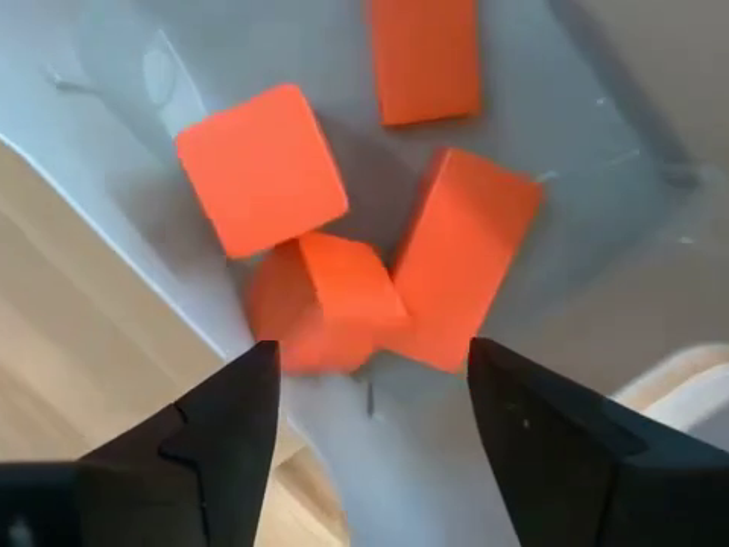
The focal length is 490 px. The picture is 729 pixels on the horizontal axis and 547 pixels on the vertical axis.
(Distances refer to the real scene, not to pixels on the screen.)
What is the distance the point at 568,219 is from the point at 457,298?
5.6 cm

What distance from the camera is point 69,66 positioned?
14.6 centimetres

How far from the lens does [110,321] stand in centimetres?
18.1

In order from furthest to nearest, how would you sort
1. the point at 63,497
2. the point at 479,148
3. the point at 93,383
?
the point at 93,383 > the point at 479,148 > the point at 63,497

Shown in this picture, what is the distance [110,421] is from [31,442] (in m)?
0.037

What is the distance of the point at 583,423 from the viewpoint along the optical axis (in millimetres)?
69

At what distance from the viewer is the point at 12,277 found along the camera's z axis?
17.5 cm

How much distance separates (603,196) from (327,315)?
0.107 metres

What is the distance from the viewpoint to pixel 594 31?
14.7cm

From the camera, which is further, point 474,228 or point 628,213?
point 628,213

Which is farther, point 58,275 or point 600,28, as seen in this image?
point 58,275

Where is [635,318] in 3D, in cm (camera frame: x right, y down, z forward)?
(8.1, 1.4, 15.3)

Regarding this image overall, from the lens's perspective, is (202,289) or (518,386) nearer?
(518,386)

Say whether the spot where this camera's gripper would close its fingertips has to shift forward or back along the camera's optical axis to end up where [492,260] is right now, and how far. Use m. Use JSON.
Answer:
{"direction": "forward", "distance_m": 0.031}

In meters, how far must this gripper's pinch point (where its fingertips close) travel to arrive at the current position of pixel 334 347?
0.021

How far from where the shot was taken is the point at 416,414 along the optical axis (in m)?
0.192

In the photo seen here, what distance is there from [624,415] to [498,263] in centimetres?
7.2

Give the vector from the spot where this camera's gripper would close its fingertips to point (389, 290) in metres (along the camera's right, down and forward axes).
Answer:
(0.004, -0.014, 0.029)

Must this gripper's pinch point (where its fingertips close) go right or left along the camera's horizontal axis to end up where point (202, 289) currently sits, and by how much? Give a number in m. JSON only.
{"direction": "left", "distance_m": 0.048}

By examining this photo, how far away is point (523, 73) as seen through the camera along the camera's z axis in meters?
0.157

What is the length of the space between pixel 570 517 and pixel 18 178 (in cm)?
19.2

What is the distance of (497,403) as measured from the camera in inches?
3.61

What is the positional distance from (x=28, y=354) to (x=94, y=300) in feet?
0.124

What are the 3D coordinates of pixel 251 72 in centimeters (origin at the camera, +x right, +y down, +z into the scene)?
(-3.6, -6.5, 15.6)

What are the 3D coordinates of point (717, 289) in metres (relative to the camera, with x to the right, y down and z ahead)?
(0.092, 0.004, 0.135)

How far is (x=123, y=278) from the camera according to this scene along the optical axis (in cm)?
17.7

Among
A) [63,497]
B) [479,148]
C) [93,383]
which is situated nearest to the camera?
[63,497]
